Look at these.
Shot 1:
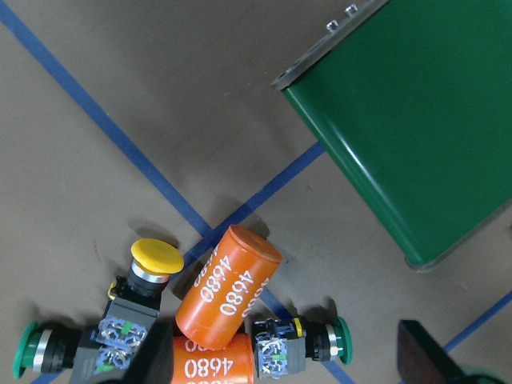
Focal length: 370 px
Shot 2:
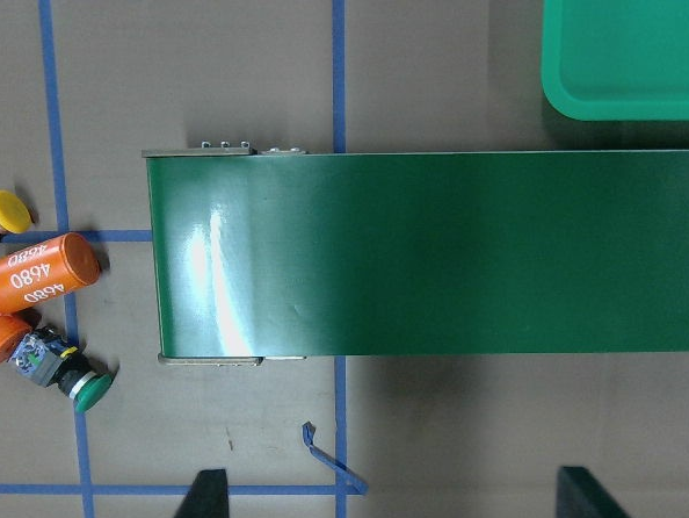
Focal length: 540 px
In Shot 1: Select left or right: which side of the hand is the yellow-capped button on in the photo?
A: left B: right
A
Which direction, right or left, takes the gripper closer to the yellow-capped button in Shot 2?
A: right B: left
B
